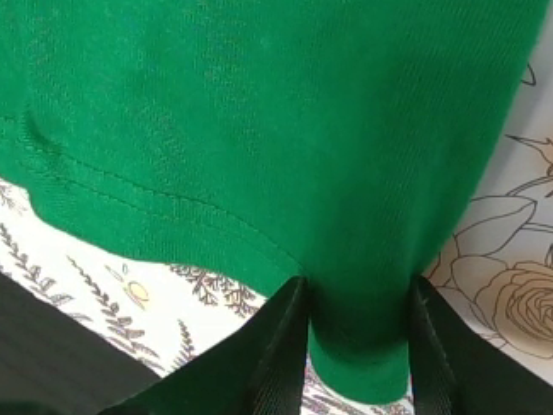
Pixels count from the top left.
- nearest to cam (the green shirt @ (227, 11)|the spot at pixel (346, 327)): The green shirt @ (227, 11).
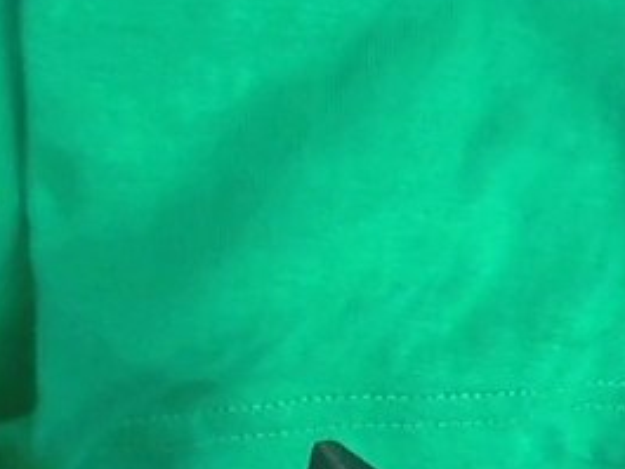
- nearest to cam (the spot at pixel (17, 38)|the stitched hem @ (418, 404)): The spot at pixel (17, 38).
